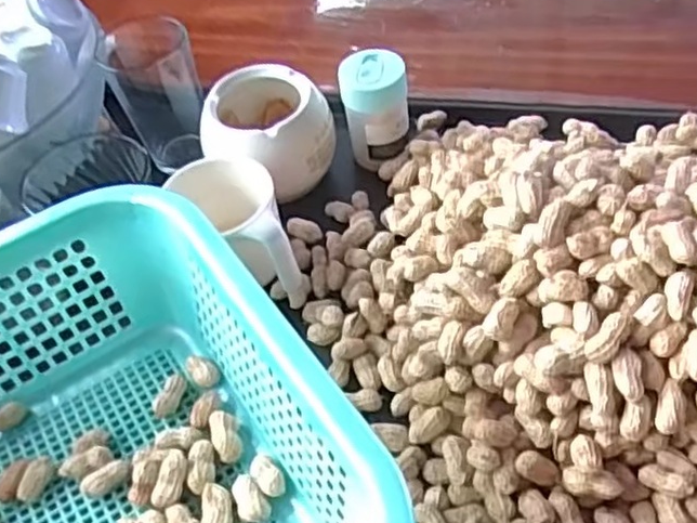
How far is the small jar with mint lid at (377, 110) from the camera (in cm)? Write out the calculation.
Edge pixels: (365, 49), (377, 170)
Physical span ≈ 9.2 cm
Span in pixels = √((377 − 365)² + (170 − 49)²) = 122 px
Focal length ≈ 730 px
Depth = focal length × physical span ÷ span in pixels = 730 × 9.2 ÷ 122 = 55.0 cm
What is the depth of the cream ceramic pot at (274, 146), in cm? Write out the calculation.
Edge pixels: (280, 64), (280, 203)
Physical span ≈ 10.5 cm
Span in pixels = 203 − 64 = 139 px
Depth = focal length × physical span ÷ span in pixels = 730 × 10.5 ÷ 139 = 55.1 cm
